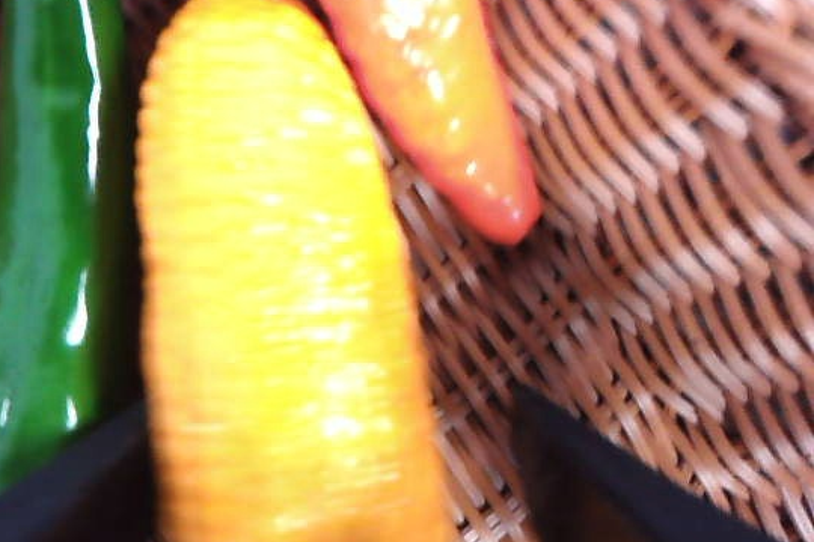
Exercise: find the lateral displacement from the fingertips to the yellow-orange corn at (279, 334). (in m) left by 0.010 metres
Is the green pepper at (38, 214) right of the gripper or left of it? left
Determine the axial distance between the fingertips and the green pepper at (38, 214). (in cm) 0.8 centimetres
